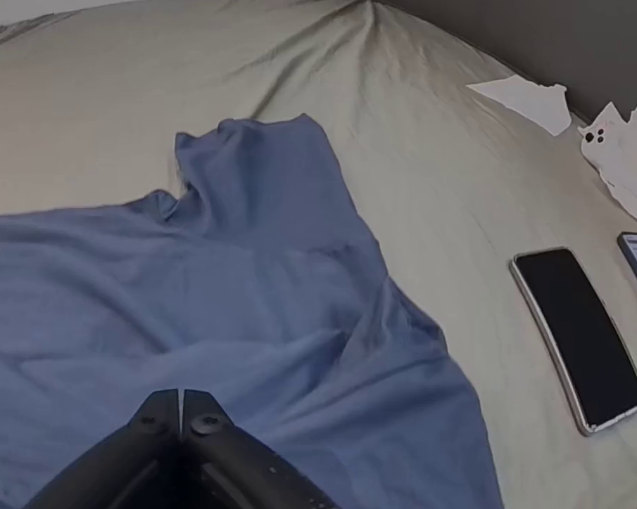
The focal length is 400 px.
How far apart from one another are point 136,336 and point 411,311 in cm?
18.7

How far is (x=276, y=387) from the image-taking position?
230 mm

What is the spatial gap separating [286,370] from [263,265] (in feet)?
0.29

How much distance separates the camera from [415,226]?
1.144ft

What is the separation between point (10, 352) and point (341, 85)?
51.8 cm

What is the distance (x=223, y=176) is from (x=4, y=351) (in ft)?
0.77

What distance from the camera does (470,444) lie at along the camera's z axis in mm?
221

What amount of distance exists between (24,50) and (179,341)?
92.9 centimetres

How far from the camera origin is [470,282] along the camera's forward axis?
311 mm

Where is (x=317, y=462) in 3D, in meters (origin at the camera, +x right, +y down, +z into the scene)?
(0.006, 0.112, 0.203)

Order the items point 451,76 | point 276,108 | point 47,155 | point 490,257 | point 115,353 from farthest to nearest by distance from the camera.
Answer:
point 451,76 → point 276,108 → point 47,155 → point 490,257 → point 115,353

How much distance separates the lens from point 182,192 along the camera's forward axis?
0.35 meters

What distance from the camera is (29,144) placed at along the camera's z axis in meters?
0.39

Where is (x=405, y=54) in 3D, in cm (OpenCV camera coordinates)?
(17.8, -35.0, 66.9)

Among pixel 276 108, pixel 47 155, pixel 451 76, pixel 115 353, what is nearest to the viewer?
pixel 115 353

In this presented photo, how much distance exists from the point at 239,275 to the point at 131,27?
0.81m

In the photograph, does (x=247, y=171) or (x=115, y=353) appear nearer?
(x=115, y=353)

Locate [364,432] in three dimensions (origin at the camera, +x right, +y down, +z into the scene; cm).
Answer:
(3.1, 10.1, 21.9)

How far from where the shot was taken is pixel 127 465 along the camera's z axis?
6.7 cm

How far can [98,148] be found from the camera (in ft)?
1.28

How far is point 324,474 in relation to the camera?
0.20 metres

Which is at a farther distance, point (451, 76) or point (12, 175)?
point (451, 76)

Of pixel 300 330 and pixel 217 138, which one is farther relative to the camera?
pixel 217 138
